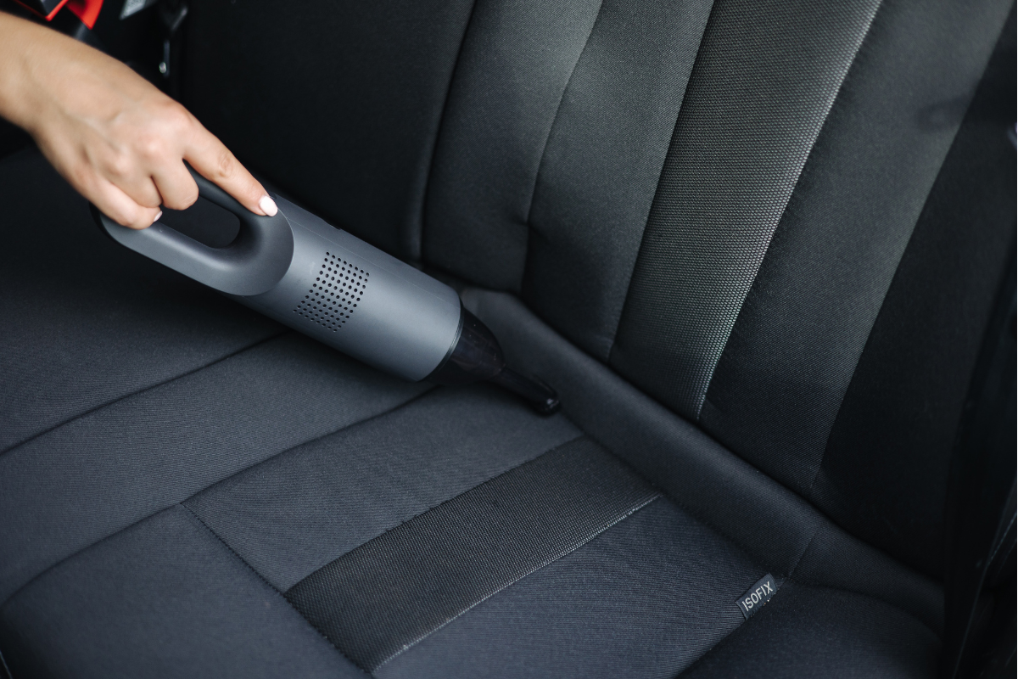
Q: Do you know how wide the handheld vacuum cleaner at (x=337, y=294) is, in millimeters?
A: 73 millimeters
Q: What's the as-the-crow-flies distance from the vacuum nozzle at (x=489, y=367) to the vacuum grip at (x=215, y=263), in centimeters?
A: 21.3 centimeters
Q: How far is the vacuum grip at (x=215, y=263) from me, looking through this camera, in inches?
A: 32.8 inches
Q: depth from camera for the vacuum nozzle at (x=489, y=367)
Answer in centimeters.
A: 92.6 centimeters
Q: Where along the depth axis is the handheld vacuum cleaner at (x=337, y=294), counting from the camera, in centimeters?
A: 85.4 centimeters
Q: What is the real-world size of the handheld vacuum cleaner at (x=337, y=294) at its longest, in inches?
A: 13.4 inches
